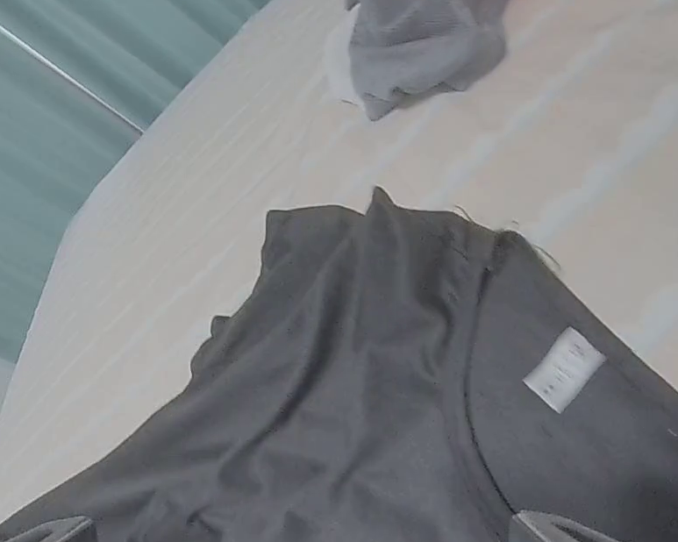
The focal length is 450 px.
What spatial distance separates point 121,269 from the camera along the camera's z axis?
667 millimetres

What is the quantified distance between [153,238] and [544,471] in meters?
0.598

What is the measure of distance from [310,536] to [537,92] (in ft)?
0.988

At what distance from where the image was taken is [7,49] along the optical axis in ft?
3.935

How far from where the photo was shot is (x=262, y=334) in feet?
1.020

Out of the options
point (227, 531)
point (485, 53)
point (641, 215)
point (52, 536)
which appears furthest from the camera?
point (485, 53)

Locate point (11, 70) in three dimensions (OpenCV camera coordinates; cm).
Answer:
(-109.9, -70.8, 124.9)

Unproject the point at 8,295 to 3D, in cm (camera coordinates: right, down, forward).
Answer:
(-160.7, 10.0, 186.6)

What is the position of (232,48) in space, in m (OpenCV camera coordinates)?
(-0.247, -0.540, 1.018)

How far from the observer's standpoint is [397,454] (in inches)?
8.26

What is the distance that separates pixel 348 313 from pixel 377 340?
0.097 feet

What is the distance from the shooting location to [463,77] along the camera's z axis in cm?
32.9

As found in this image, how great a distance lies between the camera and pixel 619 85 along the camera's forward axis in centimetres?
23.8

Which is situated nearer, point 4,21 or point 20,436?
point 20,436

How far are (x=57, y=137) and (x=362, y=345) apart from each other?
167.7cm

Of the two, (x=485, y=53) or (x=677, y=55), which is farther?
(x=485, y=53)

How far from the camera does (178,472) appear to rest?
0.981 feet

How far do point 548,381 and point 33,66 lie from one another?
1.725 metres

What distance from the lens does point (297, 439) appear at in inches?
9.92

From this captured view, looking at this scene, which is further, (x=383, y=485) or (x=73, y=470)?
(x=73, y=470)

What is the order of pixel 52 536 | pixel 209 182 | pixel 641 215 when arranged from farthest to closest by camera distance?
pixel 209 182, pixel 641 215, pixel 52 536

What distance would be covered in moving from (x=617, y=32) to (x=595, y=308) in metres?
0.199

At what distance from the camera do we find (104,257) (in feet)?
2.567
